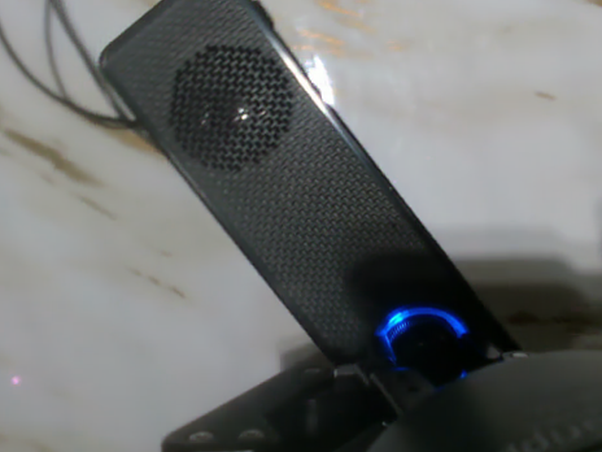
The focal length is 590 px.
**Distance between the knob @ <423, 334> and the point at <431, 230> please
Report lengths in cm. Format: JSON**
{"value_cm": 6.5}

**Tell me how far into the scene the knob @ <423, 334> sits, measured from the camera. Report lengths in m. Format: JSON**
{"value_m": 0.215}

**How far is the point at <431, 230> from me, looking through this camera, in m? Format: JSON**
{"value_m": 0.266}

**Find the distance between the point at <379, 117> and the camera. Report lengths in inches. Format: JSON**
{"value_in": 10.4}

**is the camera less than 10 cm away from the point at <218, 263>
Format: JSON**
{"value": false}

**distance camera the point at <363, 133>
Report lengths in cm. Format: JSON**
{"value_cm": 26.6}

